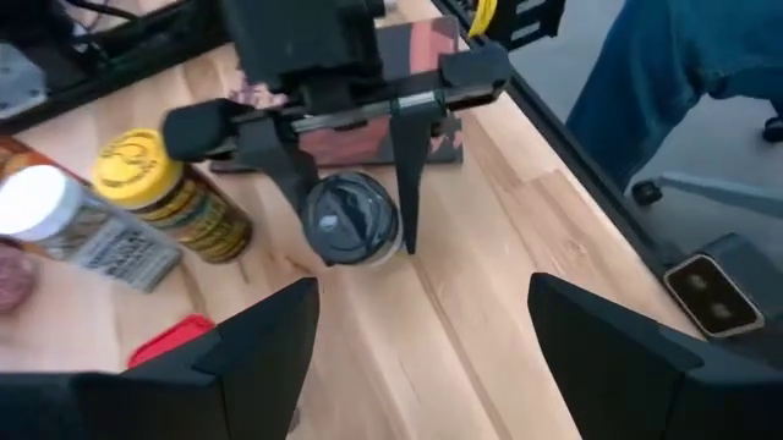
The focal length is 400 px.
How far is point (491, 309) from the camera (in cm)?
26.5
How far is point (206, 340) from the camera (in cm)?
6.8
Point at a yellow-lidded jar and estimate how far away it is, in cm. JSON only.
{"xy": [153, 185], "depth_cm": 21.9}
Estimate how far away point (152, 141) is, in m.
0.23
